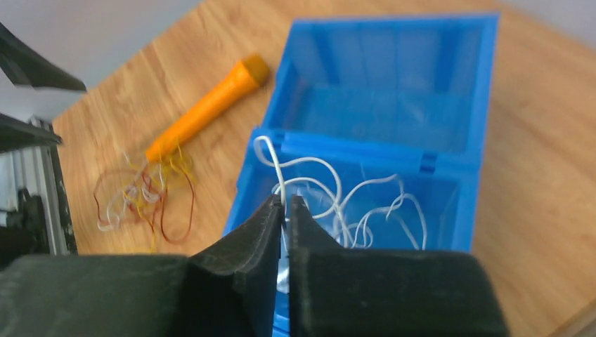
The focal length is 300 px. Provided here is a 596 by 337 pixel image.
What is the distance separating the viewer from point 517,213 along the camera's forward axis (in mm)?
299

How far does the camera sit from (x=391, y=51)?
33.0 centimetres

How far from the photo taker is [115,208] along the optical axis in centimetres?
47.6

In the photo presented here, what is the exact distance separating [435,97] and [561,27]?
159 mm

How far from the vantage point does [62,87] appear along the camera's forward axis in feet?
1.196

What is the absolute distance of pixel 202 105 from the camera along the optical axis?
17.79 inches

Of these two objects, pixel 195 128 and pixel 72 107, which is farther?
pixel 72 107

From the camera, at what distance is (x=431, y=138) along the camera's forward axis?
0.353m

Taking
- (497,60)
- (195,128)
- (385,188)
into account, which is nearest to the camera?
(385,188)

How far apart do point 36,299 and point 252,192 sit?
1.077 feet

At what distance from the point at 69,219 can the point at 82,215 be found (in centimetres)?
3.3

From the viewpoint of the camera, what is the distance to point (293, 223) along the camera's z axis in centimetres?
10.3

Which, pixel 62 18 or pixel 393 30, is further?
pixel 62 18

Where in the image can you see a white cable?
(270, 158)

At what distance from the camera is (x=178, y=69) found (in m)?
0.554

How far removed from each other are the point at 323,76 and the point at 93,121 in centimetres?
46.3

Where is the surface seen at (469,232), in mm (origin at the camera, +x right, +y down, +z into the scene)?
(122, 46, 210)

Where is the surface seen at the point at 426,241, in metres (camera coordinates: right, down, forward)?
(0.137, 0.078, 0.313)
